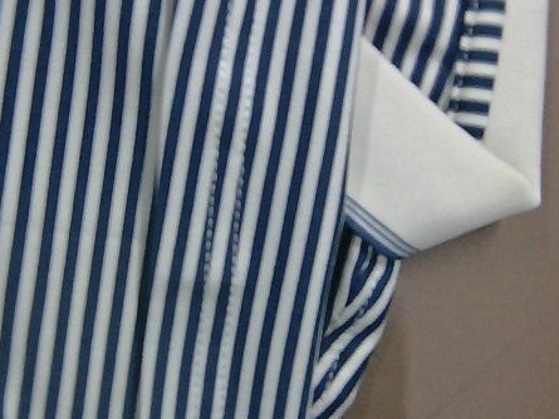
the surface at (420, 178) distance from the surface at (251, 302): 5 centimetres
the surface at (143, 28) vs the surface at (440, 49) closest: the surface at (143, 28)
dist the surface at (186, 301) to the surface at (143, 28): 7 centimetres
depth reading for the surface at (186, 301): 14 centimetres
